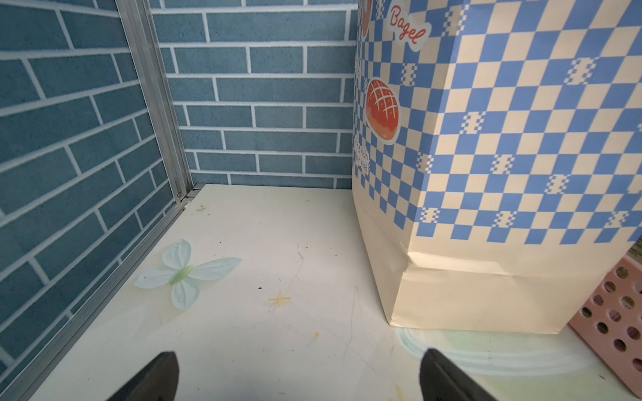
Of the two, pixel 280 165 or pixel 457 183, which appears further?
pixel 280 165

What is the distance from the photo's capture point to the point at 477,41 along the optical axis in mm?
137

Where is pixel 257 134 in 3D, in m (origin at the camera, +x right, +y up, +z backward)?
(-0.122, 0.114, -0.470)

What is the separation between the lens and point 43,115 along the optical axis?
0.255 m

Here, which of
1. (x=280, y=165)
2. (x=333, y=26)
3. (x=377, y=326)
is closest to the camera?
(x=377, y=326)

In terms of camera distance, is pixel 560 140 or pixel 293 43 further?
pixel 293 43

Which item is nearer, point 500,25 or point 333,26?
point 500,25

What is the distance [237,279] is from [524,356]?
282 millimetres

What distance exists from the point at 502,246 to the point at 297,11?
0.391 meters

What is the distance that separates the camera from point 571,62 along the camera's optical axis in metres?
0.141

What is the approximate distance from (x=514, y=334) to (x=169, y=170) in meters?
0.549

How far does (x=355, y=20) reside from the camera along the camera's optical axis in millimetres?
388

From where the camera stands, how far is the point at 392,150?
197 millimetres

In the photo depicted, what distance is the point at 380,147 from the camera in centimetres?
21.2

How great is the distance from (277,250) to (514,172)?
0.251m

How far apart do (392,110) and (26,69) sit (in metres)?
0.366

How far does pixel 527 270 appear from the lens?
205 millimetres

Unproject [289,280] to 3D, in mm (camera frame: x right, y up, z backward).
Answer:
(-38, -88, -287)

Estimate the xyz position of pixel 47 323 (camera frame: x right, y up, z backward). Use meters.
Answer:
(-0.308, -0.128, -0.252)

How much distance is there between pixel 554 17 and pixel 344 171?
36.8cm

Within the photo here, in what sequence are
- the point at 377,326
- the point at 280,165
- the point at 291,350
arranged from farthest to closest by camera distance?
the point at 280,165 → the point at 377,326 → the point at 291,350

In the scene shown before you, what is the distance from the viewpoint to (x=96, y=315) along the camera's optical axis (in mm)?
241

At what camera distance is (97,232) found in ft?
1.063
